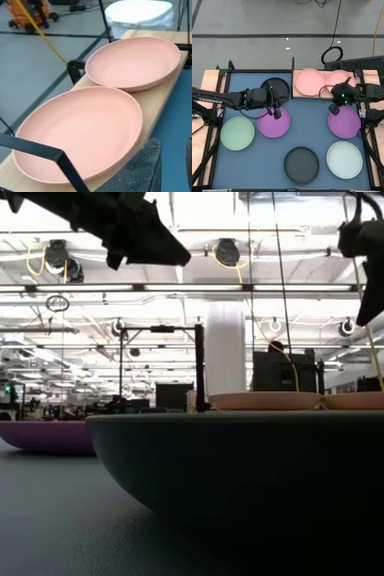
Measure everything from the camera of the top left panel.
Question: ok so the spot at (176, 134) and the spot at (156, 166), which one is further away from the camera in this shot
Answer: I'd go with the spot at (176, 134).

Question: Does the spot at (46, 15) appear deeper in the image than the spot at (117, 160)?
Answer: Yes

Question: What's the z-distance of the spot at (160, 21) from the camera?
Answer: Its depth is about 1.457 meters.

Question: Tell me which of the spot at (110, 60) and the spot at (72, 25) is more distant from the lens.
Answer: The spot at (72, 25), I'd say.

